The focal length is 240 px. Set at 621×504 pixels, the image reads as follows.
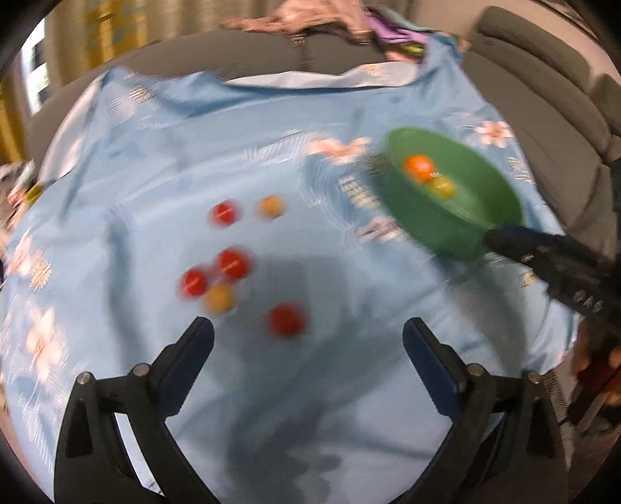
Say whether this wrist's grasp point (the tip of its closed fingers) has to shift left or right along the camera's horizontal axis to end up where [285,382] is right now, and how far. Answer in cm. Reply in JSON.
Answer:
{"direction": "left", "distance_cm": 1.9}

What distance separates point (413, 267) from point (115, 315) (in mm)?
276

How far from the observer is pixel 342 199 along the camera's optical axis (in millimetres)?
264

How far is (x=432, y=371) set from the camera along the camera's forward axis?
0.074 m

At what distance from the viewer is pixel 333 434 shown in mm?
137

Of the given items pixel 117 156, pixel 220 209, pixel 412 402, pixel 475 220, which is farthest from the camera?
pixel 117 156

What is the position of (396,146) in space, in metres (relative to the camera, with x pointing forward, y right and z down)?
(0.288, 0.116, -0.146)

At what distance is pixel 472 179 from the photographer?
30.4cm

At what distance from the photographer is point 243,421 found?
13.9 centimetres

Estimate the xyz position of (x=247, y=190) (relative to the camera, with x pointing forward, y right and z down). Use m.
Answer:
(0.280, -0.079, -0.078)

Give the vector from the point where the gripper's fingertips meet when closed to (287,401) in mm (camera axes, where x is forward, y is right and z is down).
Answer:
(21, -17, 76)

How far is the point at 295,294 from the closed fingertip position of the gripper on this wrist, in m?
0.084

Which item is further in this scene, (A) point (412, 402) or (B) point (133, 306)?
(B) point (133, 306)

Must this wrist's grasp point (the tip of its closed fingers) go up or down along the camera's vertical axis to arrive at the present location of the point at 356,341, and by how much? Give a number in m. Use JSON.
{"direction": "down", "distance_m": 0.040}

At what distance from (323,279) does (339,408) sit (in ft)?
0.388

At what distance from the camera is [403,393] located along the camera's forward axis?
0.161 metres

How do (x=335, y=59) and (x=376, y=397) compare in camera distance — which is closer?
(x=376, y=397)

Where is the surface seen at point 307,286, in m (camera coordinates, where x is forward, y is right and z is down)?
(0.218, -0.003, 0.031)

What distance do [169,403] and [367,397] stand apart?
151 millimetres

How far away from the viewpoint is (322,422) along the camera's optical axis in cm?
14.3

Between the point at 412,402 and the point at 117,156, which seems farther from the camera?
the point at 117,156

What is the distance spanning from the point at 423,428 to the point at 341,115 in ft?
1.713

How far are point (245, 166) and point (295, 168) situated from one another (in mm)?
67

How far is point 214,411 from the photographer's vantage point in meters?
0.142

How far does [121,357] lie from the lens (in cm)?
13.2

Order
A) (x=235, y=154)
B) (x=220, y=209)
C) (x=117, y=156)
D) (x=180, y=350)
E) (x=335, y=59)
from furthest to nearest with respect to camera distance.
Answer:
(x=335, y=59), (x=117, y=156), (x=235, y=154), (x=220, y=209), (x=180, y=350)

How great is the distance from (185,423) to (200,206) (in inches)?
9.16
